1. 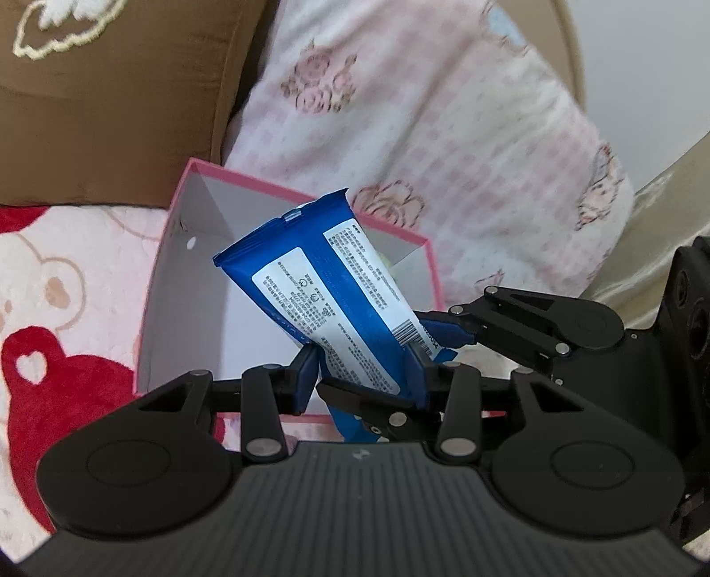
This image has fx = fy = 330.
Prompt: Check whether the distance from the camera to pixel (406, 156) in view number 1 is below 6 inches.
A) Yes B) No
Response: B

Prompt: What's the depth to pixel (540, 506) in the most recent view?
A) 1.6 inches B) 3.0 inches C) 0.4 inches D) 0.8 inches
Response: A

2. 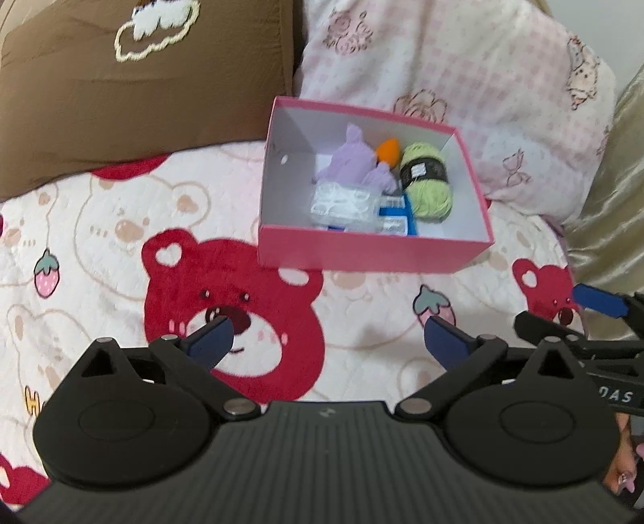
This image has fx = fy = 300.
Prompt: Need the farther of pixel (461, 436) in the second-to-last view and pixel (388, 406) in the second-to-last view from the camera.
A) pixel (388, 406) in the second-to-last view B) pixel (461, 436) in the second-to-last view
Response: A

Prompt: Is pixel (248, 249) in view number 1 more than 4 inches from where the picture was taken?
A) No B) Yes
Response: B

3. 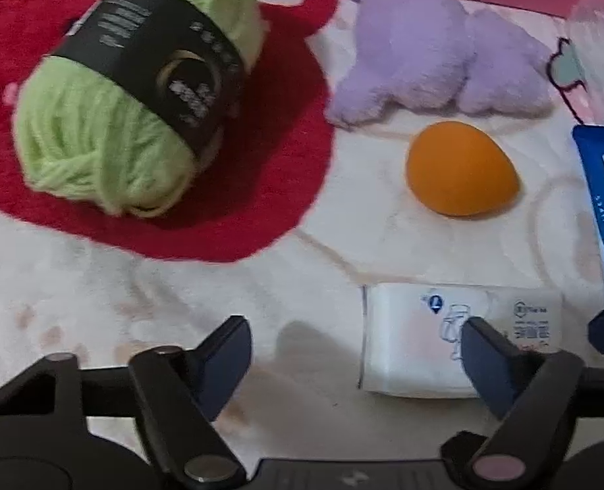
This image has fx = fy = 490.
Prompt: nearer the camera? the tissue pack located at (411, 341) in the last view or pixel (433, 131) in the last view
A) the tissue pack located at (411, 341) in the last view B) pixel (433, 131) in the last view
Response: A

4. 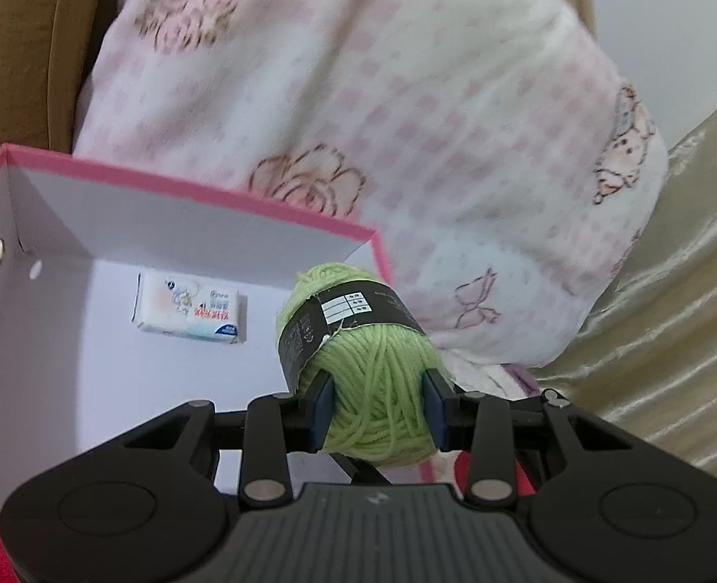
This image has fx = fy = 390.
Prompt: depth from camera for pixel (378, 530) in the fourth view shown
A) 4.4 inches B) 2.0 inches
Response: B

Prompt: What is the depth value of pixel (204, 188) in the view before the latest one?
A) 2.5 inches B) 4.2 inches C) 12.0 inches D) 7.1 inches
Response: D

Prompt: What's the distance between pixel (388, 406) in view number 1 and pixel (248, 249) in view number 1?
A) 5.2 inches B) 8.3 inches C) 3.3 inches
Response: C

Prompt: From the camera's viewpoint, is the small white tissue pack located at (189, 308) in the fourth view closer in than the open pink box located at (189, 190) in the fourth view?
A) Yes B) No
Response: B

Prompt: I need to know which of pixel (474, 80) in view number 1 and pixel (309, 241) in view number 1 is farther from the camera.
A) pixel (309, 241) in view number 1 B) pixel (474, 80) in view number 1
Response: B

